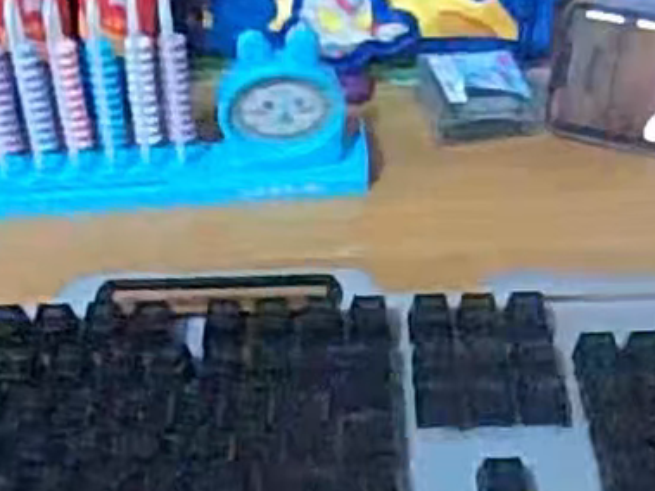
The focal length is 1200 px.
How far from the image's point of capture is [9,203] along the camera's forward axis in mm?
597

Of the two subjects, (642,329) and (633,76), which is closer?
(642,329)

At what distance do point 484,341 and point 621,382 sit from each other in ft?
0.178

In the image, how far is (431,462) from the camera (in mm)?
428

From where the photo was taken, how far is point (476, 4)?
653mm

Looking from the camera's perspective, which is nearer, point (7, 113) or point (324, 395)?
point (324, 395)

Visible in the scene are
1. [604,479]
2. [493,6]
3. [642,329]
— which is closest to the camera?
[604,479]

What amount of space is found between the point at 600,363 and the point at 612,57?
0.219 m

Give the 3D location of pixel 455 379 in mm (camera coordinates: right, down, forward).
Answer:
(49, 51, 456)

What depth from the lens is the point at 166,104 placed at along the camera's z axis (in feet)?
1.942

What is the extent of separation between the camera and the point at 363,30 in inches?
25.95

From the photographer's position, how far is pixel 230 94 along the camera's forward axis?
1.904 ft

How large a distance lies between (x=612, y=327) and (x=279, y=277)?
0.452 ft

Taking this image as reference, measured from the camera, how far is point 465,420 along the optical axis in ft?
1.459

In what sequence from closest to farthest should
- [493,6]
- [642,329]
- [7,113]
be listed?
[642,329] → [7,113] → [493,6]

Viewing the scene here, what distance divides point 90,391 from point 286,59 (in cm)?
20.5

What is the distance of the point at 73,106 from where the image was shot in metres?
0.589

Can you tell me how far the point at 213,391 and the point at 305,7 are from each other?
28.3 cm

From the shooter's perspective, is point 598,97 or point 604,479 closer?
point 604,479

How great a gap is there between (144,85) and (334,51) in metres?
0.120

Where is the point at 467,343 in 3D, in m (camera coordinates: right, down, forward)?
(0.054, 0.038, 0.466)

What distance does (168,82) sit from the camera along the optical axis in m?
0.582

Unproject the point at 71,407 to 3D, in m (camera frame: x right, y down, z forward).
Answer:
(-0.093, 0.059, 0.440)
